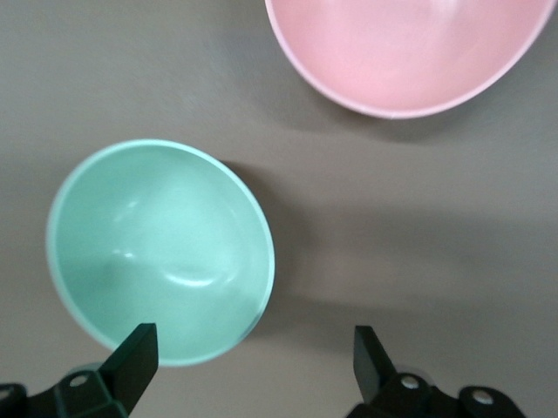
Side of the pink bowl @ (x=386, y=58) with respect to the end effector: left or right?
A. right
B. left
A
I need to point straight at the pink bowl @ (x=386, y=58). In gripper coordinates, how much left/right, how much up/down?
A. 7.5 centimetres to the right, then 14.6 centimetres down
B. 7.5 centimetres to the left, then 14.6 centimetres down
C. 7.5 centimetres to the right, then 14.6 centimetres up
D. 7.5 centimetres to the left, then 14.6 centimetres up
C
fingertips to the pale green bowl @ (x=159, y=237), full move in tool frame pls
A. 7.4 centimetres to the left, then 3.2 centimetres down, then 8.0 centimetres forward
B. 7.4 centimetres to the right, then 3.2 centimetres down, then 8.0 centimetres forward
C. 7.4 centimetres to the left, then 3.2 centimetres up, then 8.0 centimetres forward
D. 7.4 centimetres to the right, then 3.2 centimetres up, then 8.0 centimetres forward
C
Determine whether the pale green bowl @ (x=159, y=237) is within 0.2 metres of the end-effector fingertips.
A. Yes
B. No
A
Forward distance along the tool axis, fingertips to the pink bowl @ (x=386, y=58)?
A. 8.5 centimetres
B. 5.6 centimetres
B
